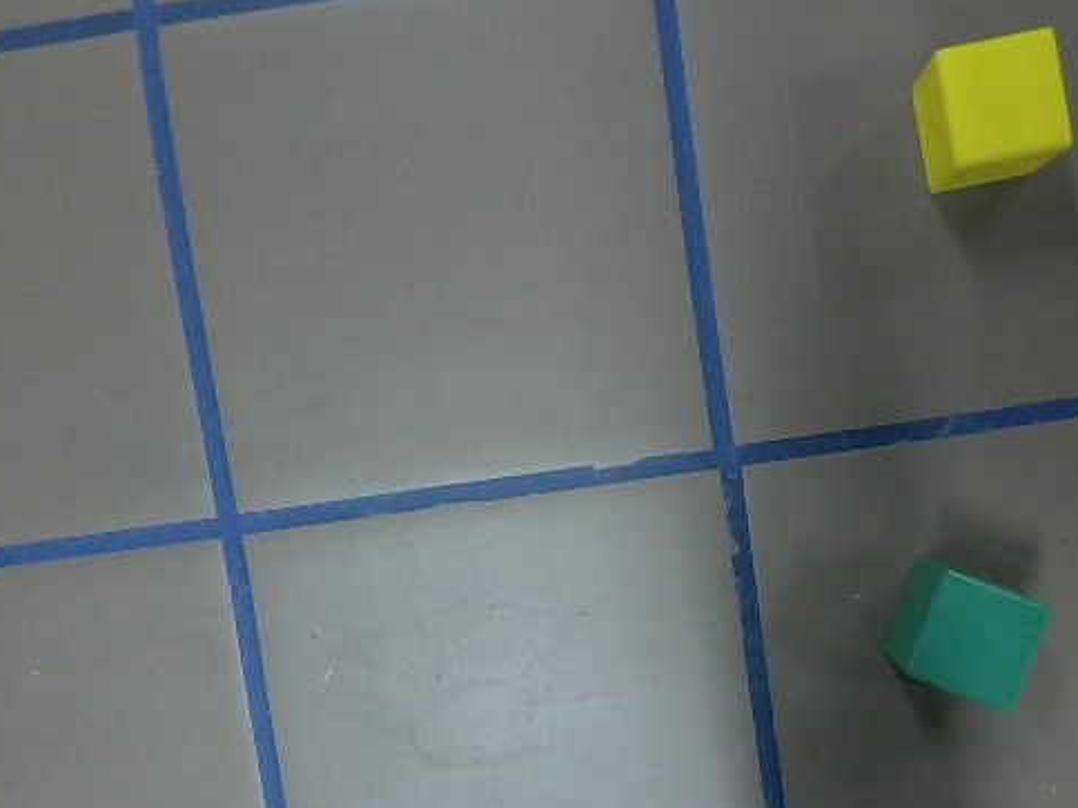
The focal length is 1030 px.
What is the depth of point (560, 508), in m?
0.489
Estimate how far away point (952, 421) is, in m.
0.483
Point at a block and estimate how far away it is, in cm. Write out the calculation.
Pixel: (990, 96)
Opposite edges: (918, 125), (1066, 95)
Span in pixels = sqrt((1066 - 918)^2 + (125 - 95)^2) = 151 px
True span: about 6.2 cm
Depth = focal length * true span / span in pixels = 1030 * 6.2 / 151 = 42.3 cm
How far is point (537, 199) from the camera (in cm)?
47.8
